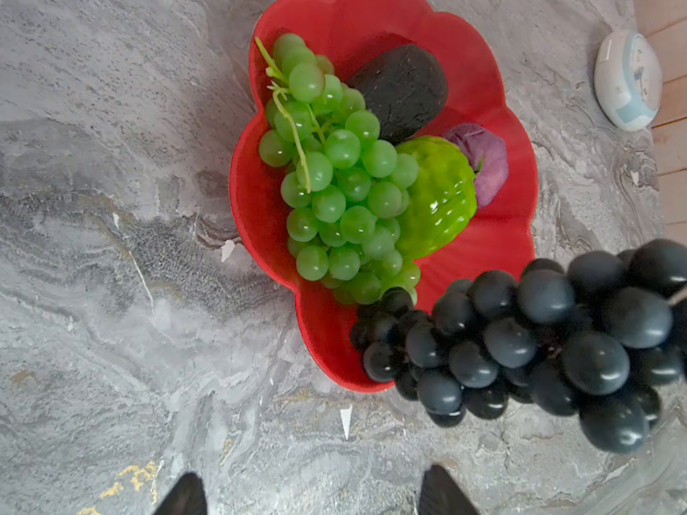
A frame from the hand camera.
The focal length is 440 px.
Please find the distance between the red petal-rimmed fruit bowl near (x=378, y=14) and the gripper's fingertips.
10.5 in

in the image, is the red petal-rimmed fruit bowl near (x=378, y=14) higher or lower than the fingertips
higher

